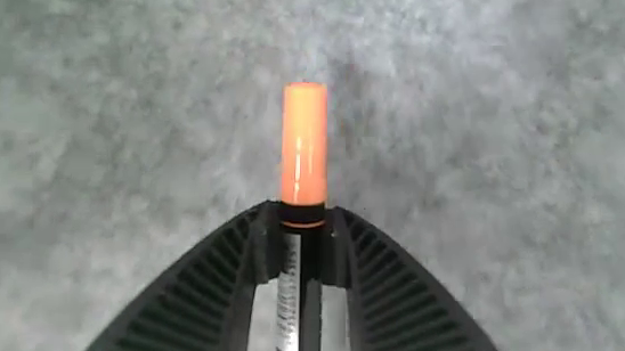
**If you measured the orange cap with a tape, what would you get along its longest side? Roughly is fine. Write numbers in words.**
twenty-seven millimetres

**Depth estimate for the orange cap, please. Roughly is fine. Write numbers in words.**
one hundred twelve millimetres

